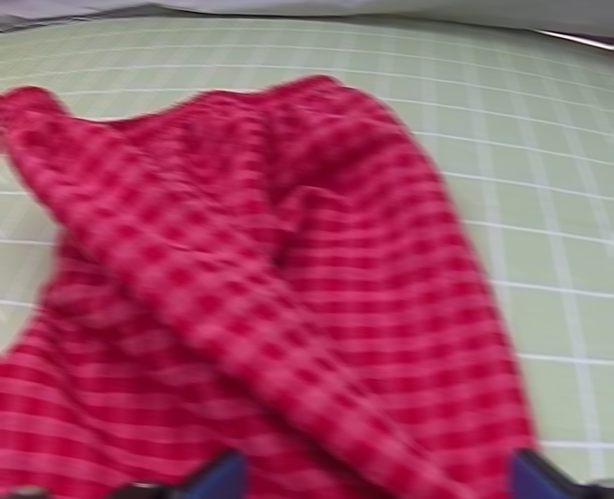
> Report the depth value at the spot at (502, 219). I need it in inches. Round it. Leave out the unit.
12
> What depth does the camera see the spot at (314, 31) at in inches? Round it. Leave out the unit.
20
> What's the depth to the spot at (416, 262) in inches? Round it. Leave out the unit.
10
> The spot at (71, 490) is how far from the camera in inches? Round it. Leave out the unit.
6
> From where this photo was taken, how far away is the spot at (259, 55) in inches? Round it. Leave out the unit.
18
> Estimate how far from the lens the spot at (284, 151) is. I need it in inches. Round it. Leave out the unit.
12
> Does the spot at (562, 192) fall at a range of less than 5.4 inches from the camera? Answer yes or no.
no
